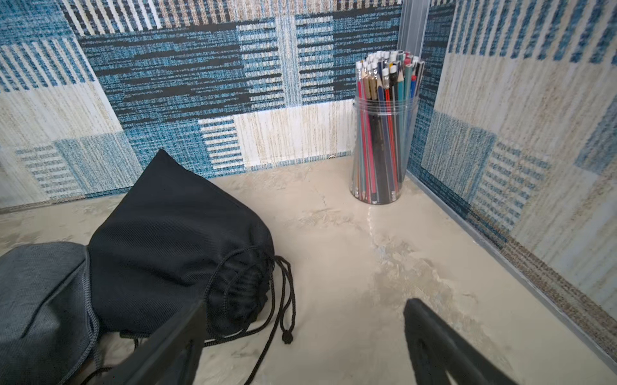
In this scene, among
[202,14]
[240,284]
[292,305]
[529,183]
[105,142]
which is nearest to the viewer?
[240,284]

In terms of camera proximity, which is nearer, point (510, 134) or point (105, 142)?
point (510, 134)

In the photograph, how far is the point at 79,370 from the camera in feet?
0.640

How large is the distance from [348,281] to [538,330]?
173 mm

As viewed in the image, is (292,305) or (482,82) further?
(482,82)

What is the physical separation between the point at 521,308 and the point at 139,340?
0.382 m

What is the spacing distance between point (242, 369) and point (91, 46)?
0.505 meters

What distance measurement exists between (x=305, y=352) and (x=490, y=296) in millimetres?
199

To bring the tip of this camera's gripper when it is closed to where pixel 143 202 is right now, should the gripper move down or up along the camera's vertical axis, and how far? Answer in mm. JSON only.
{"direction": "up", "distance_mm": 38}

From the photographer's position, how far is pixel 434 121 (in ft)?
1.316

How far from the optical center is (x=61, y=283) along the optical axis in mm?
212

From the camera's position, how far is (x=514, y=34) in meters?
0.251

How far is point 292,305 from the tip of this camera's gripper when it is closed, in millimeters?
148

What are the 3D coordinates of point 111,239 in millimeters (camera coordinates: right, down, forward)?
(-206, 49, 230)

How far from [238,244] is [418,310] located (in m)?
0.160

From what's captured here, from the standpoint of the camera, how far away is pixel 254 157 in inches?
19.71

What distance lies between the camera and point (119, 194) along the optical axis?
44.0 centimetres

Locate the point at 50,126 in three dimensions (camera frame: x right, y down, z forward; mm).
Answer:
(-477, -112, 404)

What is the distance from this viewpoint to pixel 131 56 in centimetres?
37.4

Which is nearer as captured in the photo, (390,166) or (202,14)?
(390,166)

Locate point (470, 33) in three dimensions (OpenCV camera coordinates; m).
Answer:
(0.234, -0.208, 0.306)

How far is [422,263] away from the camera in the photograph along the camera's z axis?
0.866 ft

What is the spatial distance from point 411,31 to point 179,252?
492mm

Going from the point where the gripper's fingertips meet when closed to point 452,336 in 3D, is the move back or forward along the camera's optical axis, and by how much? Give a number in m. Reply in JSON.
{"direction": "back", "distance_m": 0.024}

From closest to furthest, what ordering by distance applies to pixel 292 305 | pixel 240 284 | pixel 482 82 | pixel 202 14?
pixel 240 284, pixel 292 305, pixel 482 82, pixel 202 14

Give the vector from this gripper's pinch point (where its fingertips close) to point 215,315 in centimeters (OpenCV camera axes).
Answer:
(-7.5, 4.5, 8.3)

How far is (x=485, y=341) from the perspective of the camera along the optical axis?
0.639 feet
